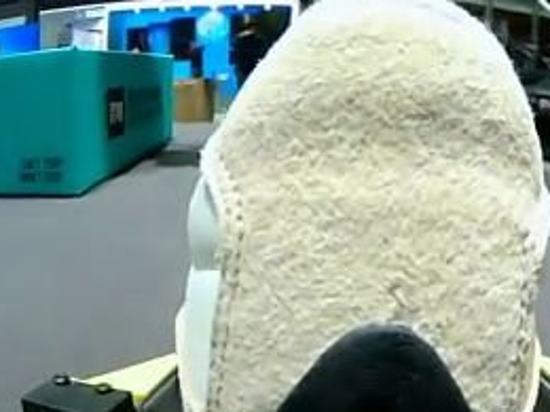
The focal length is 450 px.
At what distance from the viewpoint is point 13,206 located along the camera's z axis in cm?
38.3

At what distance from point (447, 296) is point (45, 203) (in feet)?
1.37

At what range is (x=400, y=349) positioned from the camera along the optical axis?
49 mm

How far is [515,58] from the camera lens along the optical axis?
7.377ft

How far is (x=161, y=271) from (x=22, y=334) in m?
0.10

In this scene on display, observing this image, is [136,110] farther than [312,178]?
Yes

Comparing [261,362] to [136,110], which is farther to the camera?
[136,110]

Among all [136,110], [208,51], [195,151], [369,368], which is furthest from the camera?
[208,51]

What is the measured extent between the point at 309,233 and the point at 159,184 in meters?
0.42

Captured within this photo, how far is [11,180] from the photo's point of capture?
0.41 metres

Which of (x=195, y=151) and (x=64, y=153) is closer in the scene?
(x=64, y=153)

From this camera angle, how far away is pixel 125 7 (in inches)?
200.42

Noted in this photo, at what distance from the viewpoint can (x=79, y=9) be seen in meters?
5.02

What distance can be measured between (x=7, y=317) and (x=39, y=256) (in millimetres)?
83

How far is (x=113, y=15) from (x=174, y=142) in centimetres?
531.9

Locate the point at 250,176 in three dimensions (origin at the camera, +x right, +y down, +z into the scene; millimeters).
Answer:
(-3, -4, 61)

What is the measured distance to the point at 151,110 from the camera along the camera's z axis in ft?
2.05

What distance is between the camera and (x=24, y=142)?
395mm

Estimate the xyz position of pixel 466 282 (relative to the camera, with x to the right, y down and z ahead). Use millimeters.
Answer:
(23, 10, 51)

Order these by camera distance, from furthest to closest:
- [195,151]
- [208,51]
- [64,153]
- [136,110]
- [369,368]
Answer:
[208,51] > [195,151] > [136,110] > [64,153] > [369,368]

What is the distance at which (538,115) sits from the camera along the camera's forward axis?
2451mm

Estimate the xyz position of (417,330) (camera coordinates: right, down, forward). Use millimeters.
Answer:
(17, 15, 51)

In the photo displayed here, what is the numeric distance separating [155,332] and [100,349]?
28 mm
